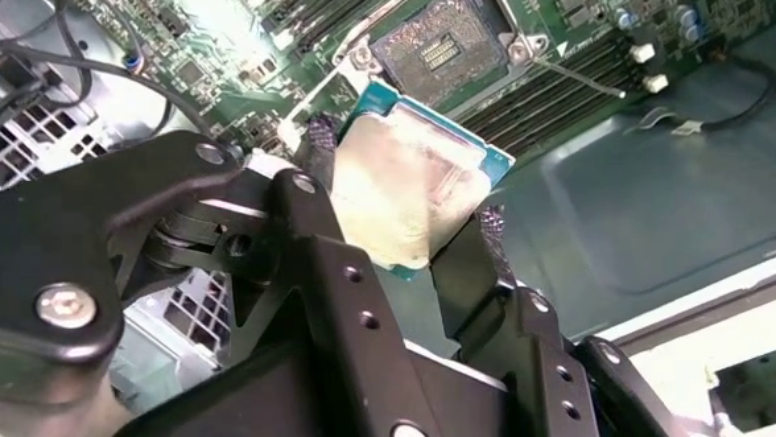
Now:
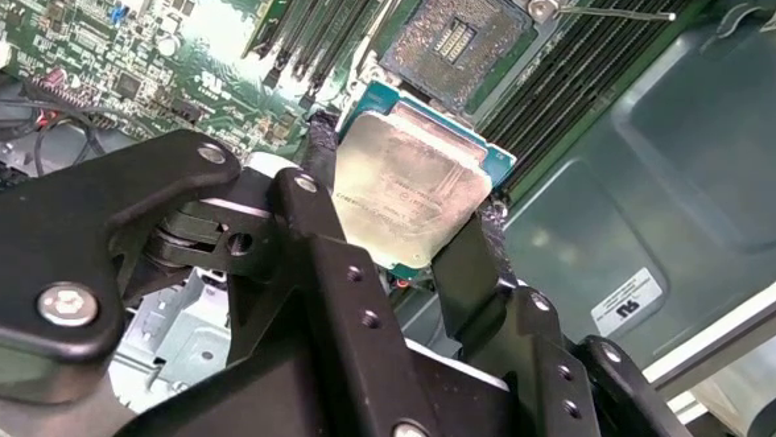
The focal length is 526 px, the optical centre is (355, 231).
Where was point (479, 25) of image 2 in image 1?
[465, 47]
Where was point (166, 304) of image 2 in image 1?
hidden
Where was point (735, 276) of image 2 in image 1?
[607, 310]
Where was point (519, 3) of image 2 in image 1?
[503, 41]
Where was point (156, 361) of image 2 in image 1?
hidden
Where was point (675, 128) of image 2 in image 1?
[589, 187]
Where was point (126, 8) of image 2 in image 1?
out of view
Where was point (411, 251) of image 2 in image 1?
moved
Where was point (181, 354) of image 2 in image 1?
hidden
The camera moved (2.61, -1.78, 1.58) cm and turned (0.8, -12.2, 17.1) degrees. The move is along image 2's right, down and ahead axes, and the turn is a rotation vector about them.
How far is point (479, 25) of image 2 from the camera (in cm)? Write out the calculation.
In image 1: (465, 47)
Lens distortion: small
Without the rotation = (465, 47) rotated by (-0.8, 12.2, -17.1) degrees = (523, 2)
Parallax in x = 523 - 479 = 44 px
Pixels from centre = 523 - 355 = 168 px
Depth = (focal length * move right - pixels from centre * move ahead) / parallax = (526 * 2.61 - 168 * 1.58) / 44 = (1372.86 - 265.44) / 44 = 1107.42 / 44 = 25.2 cm
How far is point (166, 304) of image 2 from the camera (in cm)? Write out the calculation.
In image 1: hidden, so can't triangulate
Depth by eye ~ 30.7 cm
